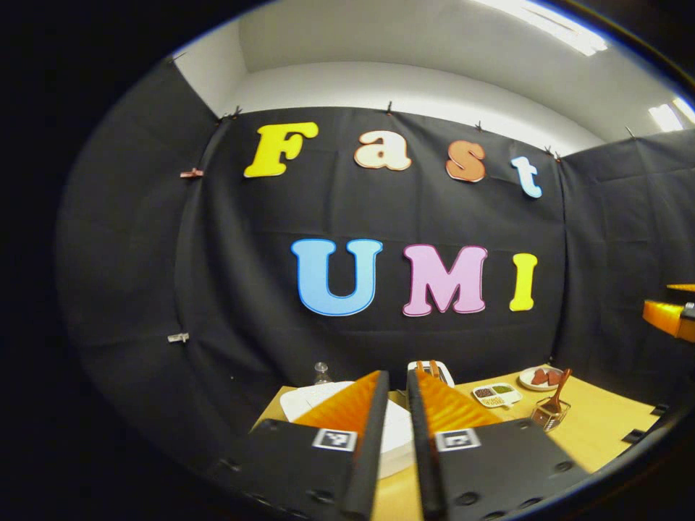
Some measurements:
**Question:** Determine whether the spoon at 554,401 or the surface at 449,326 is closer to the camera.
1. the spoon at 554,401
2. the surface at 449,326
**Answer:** 1

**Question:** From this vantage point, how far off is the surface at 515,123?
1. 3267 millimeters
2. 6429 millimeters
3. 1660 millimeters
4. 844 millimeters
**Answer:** 4

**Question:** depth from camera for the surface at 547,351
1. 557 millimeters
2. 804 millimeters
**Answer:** 2

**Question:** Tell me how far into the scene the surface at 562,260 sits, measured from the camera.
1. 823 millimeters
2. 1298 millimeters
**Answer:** 1

